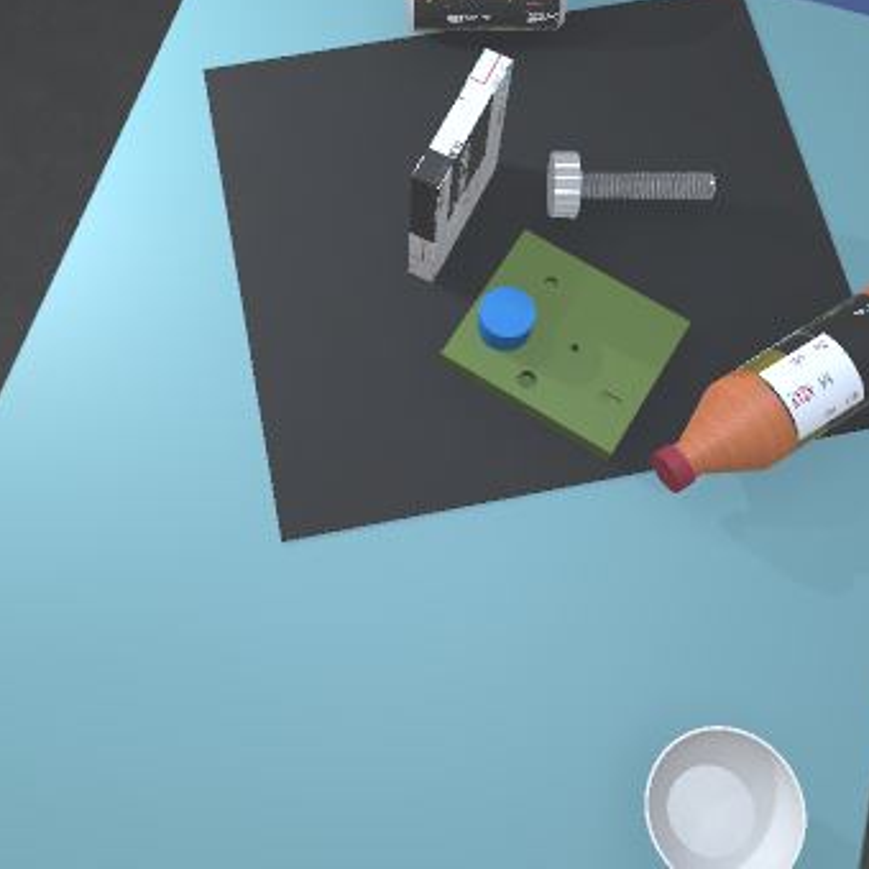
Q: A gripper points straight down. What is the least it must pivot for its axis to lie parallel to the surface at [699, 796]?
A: 90°
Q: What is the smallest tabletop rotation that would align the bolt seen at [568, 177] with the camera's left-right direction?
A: 0°
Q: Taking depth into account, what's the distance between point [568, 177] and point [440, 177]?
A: 14cm
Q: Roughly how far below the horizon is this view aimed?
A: 72°
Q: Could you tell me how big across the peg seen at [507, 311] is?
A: 4cm
